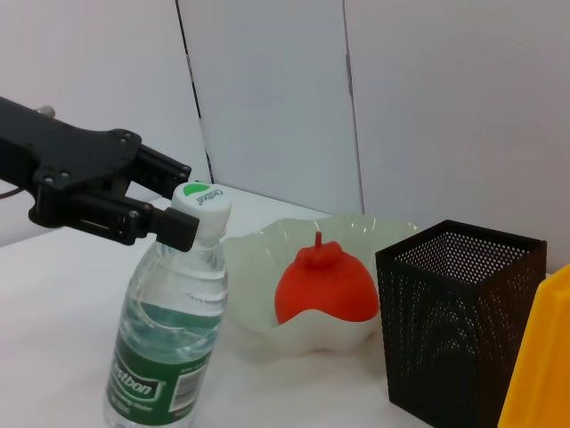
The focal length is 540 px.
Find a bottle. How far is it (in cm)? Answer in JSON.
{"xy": [176, 293], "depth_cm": 30.6}
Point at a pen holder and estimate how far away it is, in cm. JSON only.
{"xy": [458, 284], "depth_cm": 28.9}
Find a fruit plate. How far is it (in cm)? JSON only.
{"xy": [258, 258], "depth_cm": 54.3}
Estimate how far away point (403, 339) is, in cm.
33.8
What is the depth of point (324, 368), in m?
0.418
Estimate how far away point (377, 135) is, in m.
0.620
